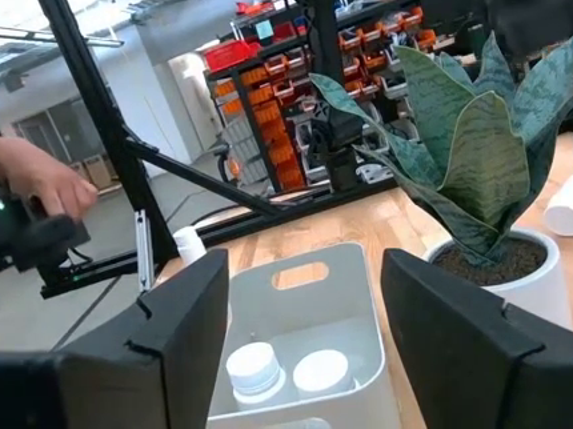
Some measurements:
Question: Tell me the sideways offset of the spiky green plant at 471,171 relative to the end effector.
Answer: Estimate: 11.0 centimeters right.

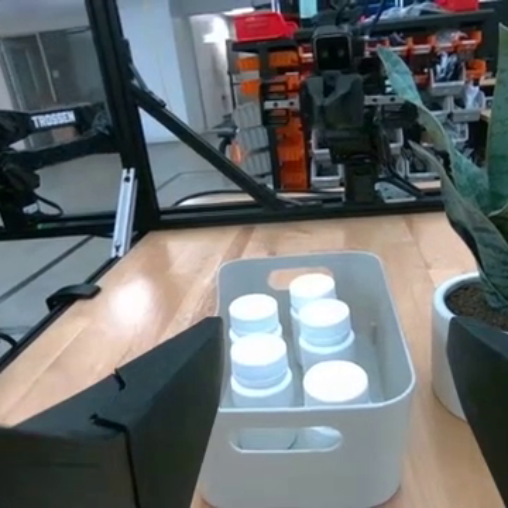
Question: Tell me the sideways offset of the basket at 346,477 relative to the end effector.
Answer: Estimate: 1.9 centimeters right.

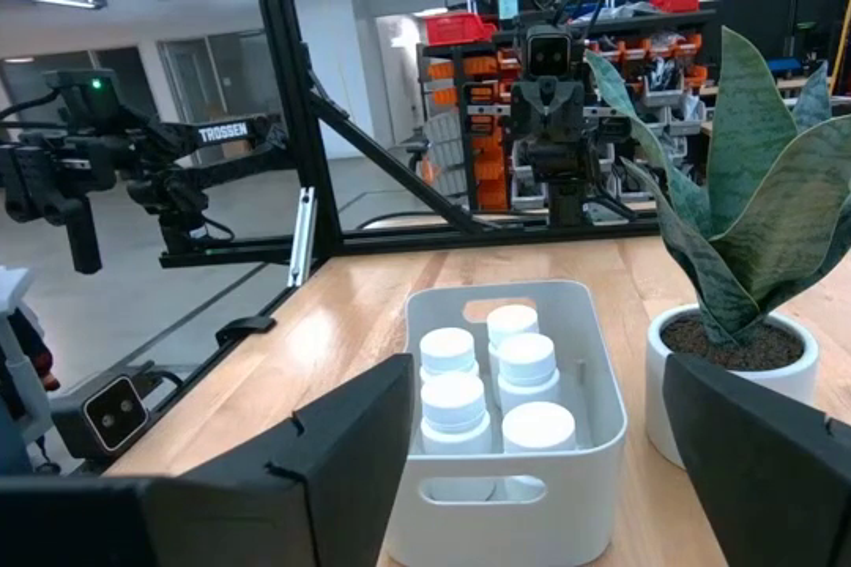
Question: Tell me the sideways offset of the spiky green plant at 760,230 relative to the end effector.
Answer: Estimate: 11.4 centimeters right.

